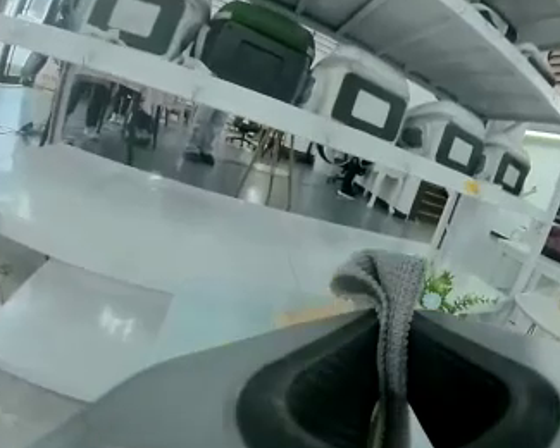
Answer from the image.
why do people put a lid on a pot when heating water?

A lid traps heat and steam, so the water boils sooner.

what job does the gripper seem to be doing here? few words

Holding or moving a cloth

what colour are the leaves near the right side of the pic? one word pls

Green

Give the depth of the grey woven strip at [385, 292] relative to the camera.

Approximately 0.097 meters.

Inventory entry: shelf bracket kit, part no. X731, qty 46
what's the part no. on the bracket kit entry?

The part number is X731.

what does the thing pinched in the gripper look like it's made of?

It looks like a knitted or woven fabric.

Need depth of the spot at pixel [298, 354] from the camera.

I'd say 0.078 meters.

